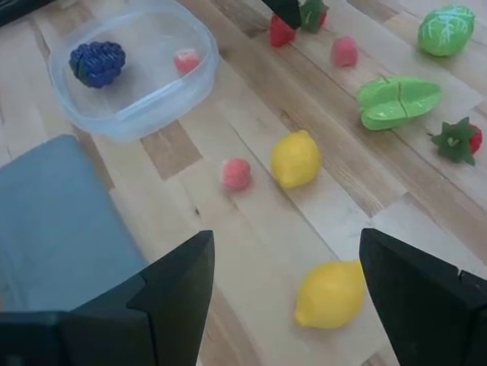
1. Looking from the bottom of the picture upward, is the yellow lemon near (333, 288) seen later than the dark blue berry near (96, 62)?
no
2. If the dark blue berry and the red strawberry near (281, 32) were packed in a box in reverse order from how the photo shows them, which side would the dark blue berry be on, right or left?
right
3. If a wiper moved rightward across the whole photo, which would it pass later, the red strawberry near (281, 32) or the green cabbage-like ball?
the green cabbage-like ball
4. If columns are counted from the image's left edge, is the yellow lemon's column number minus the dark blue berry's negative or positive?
positive
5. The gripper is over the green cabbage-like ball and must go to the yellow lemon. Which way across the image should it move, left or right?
left
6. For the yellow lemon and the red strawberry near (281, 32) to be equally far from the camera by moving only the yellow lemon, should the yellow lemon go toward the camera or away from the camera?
away from the camera
